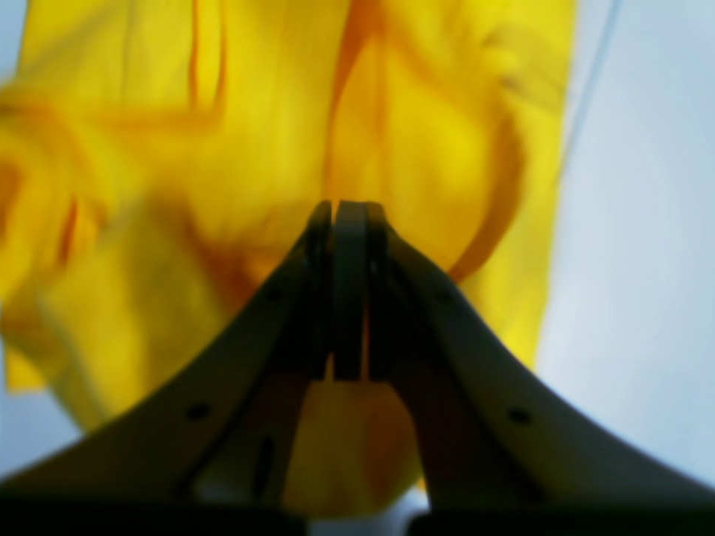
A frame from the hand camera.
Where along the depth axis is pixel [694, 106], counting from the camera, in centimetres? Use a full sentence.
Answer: From the viewpoint of this photo, pixel [694, 106] is 17.6 centimetres away.
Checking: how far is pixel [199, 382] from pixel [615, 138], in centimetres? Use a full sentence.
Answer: The straight-line distance between pixel [199, 382] and pixel [615, 138] is 19.4 centimetres.
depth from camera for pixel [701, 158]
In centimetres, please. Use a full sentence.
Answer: From the lens, pixel [701, 158] is about 17.8 centimetres away.
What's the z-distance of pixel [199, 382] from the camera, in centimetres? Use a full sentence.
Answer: Measured from the camera, pixel [199, 382] is 6.1 centimetres away.
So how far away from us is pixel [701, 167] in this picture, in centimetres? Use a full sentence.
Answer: Pixel [701, 167] has a depth from the camera of 17.8 centimetres.
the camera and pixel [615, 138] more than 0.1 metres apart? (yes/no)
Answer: yes
